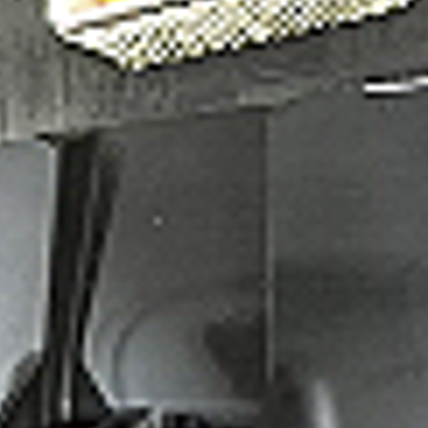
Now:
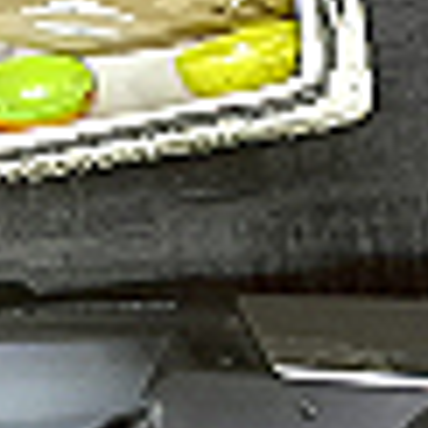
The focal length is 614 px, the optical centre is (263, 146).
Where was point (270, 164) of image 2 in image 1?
[330, 47]
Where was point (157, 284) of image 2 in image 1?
hidden
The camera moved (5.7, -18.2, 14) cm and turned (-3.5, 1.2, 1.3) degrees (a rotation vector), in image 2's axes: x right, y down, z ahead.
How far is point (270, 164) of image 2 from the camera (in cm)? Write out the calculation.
Match in image 1: (330, 47)
Lens distortion: small
With the camera's turn undone = (330, 47) rotated by (3.5, -1.2, -1.3) degrees = (315, 7)
Parallax in y = 7 - 164 = -157 px
Pixels from centre = 7 - 146 = -139 px
Depth = (focal length * move down - pixels from centre * move ahead) / parallax = (614 * (-18.2) - (-139) * 14) / (-157) = (-11174.8 - (-1946)) / (-157) = -9228.8 / (-157) = 58.8 cm
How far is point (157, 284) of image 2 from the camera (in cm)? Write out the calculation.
Match in image 1: hidden, so can't triangulate
Estimated depth ~ 61.7 cm
